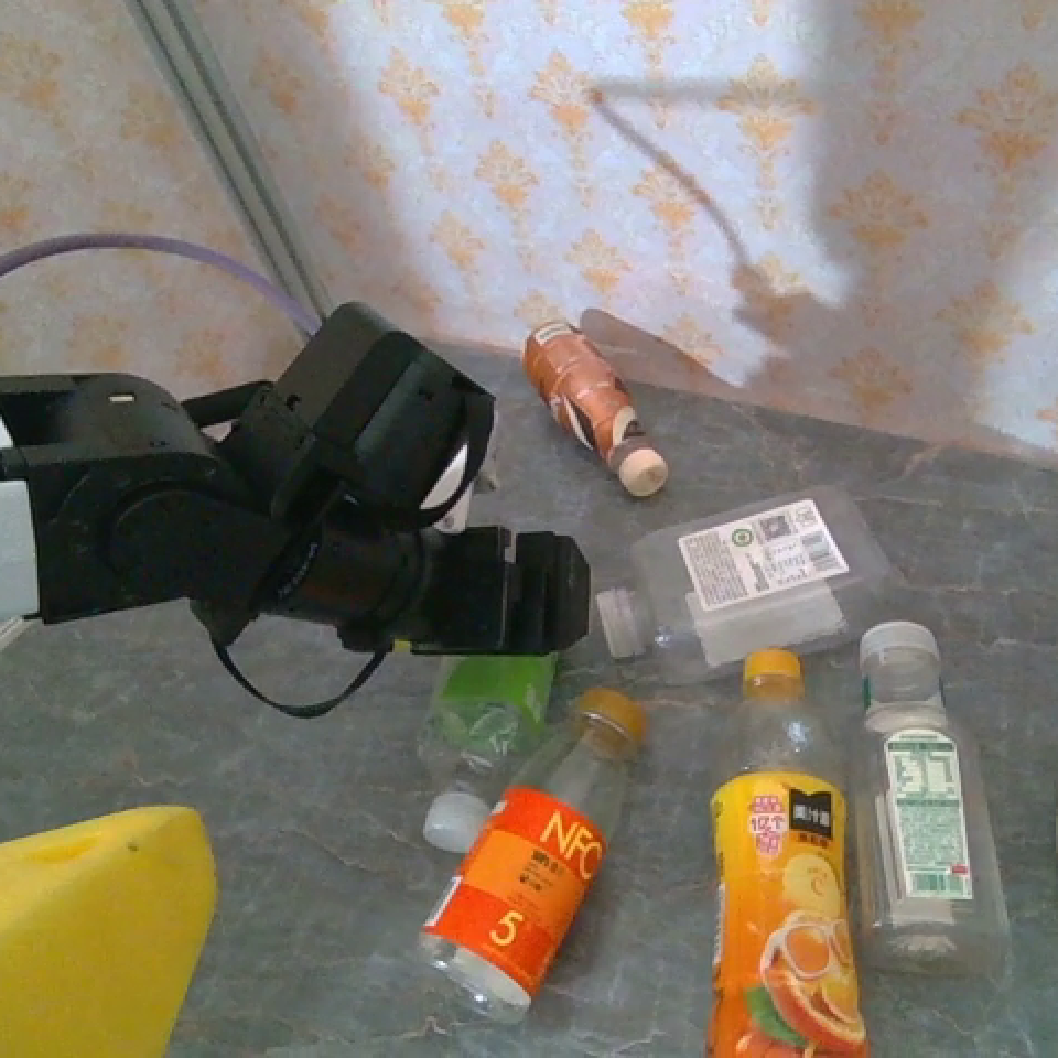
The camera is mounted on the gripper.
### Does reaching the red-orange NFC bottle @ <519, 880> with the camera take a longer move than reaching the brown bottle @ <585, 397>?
No

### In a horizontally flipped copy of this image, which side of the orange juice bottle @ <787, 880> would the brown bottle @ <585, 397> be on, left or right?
Right

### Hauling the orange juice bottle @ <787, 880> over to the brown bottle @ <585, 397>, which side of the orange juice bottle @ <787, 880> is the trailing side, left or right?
Right

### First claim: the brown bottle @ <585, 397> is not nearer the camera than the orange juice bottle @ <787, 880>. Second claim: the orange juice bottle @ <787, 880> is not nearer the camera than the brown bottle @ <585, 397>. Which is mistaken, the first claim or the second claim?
The second claim

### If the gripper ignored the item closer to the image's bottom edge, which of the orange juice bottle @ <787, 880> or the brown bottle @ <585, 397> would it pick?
The brown bottle

